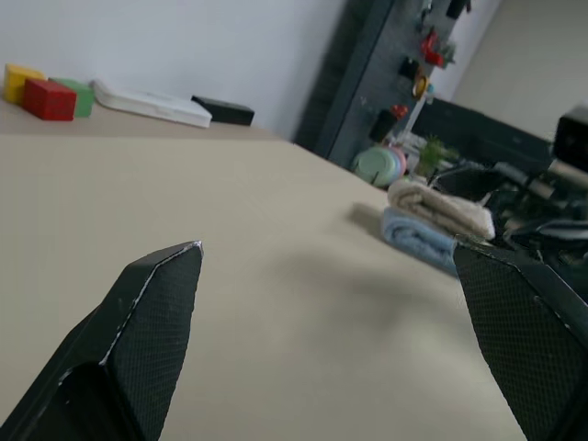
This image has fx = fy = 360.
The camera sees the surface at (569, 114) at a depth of 26.6cm.
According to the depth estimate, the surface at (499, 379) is 7.9cm from the camera.
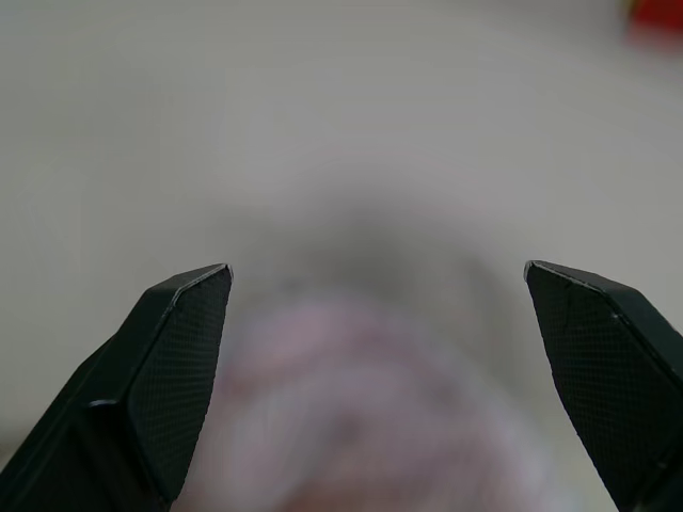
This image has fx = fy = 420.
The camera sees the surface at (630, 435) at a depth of 6.4cm.
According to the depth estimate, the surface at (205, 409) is 8.2cm from the camera.
